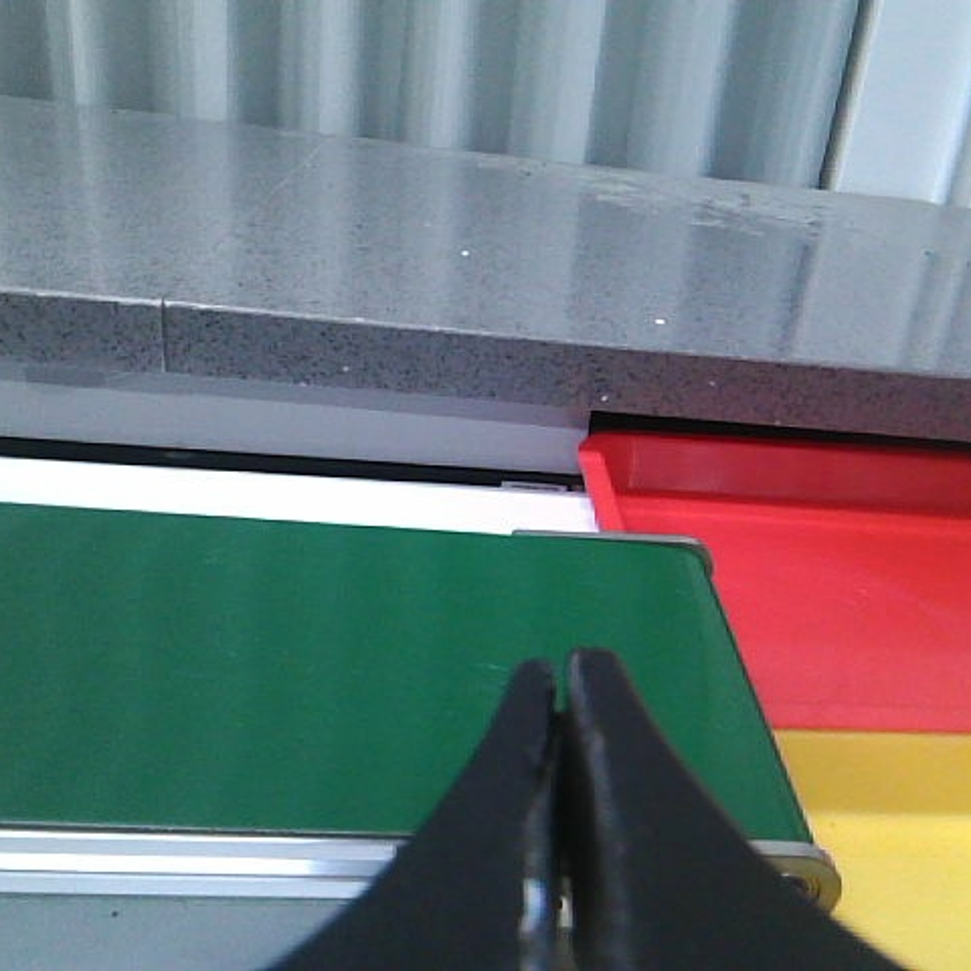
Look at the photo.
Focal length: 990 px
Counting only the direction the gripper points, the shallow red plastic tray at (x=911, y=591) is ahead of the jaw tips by 35.8 cm.
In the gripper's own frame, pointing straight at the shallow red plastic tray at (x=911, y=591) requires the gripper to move down.
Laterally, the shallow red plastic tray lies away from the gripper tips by 17.5 cm to the right.
